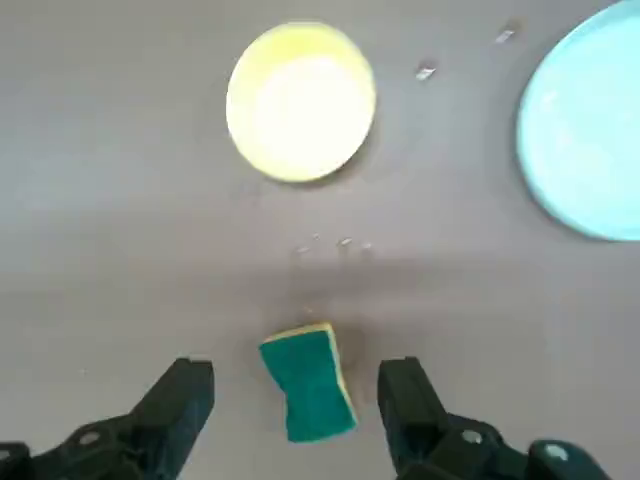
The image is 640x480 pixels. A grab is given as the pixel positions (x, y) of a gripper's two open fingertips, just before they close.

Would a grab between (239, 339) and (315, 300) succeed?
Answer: No

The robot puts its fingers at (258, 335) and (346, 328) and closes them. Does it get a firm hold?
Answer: No

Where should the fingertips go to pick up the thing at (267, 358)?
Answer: [[279, 409], [356, 375]]

